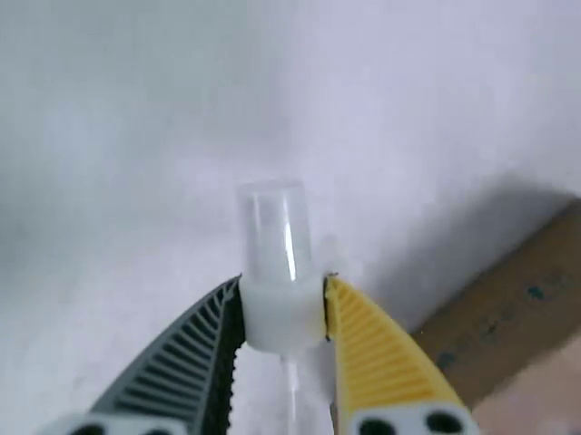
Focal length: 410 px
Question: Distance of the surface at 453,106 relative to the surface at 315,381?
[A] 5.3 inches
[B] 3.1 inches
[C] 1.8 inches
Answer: [A] 5.3 inches

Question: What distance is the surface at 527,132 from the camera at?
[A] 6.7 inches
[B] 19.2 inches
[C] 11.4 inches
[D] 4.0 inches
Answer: [A] 6.7 inches

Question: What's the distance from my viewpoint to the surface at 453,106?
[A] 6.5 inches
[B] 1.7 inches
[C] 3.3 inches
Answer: [A] 6.5 inches

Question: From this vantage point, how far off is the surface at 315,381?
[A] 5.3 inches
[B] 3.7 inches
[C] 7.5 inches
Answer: [C] 7.5 inches

